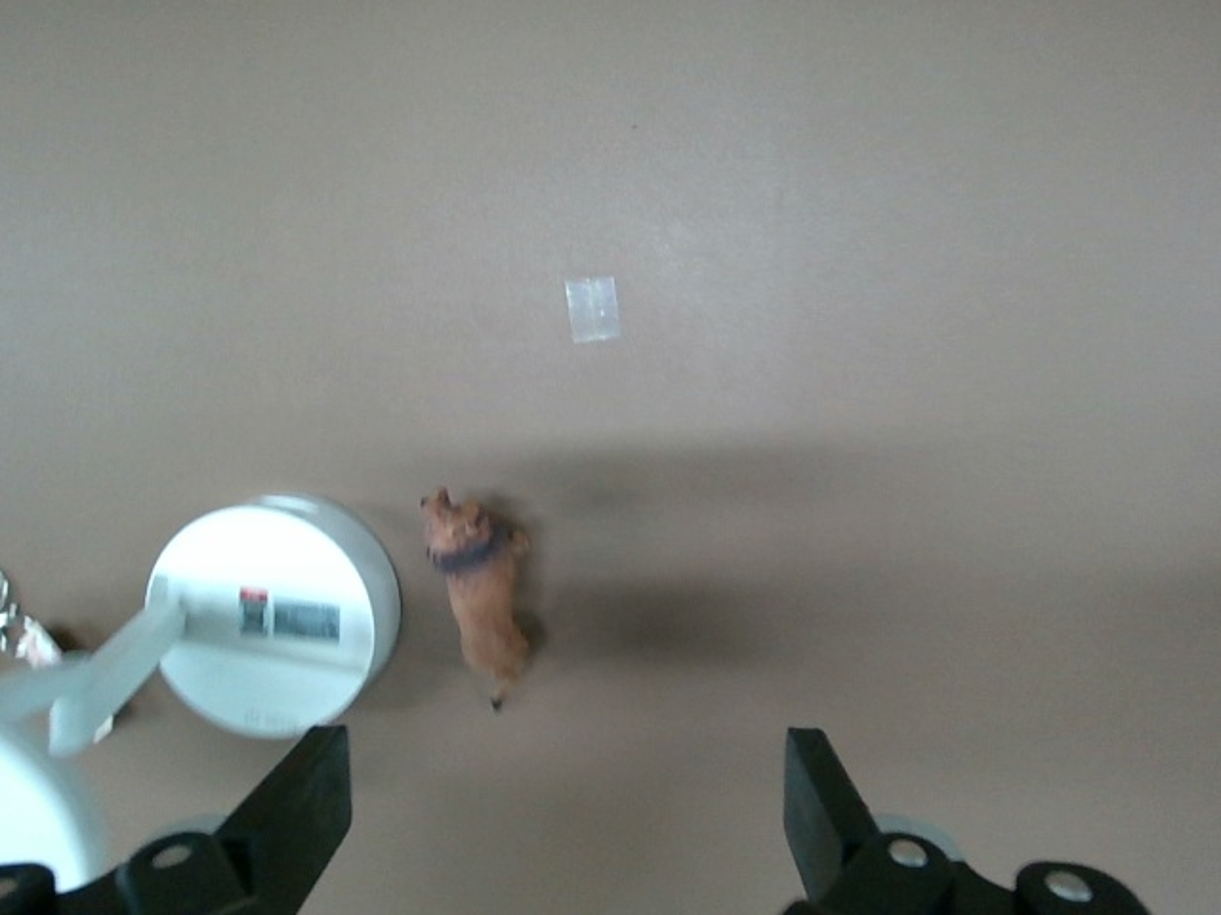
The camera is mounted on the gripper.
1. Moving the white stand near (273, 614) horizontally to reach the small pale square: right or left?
right
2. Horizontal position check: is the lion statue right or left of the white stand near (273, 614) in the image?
right
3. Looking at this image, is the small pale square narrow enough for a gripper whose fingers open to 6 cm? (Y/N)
Y.
